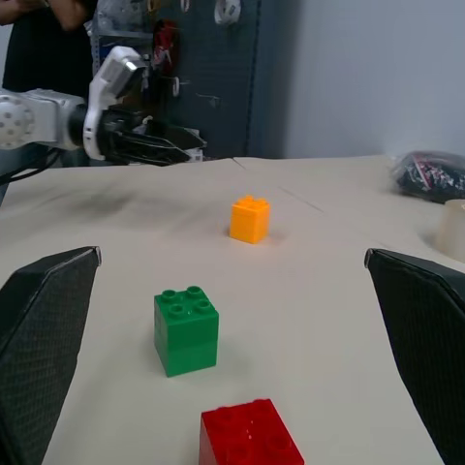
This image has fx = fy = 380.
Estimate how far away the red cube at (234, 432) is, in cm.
14.7
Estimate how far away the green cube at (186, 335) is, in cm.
22.4
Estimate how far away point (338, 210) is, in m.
0.518
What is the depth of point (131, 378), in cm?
22.0
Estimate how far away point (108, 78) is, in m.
0.389
